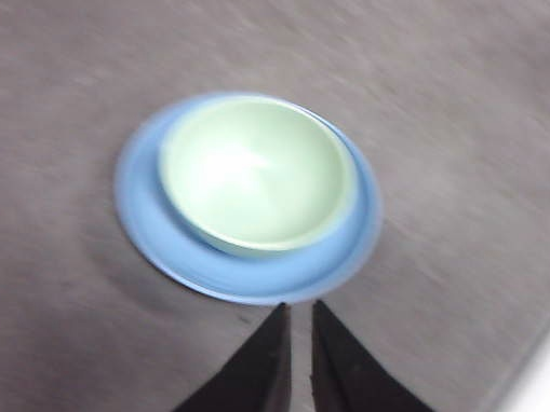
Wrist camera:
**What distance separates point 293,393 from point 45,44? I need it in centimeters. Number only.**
39.3

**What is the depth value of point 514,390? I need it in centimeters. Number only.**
34.4

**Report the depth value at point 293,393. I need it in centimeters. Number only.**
32.4

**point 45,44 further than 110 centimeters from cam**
Nope.

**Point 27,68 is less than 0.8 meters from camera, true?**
Yep.

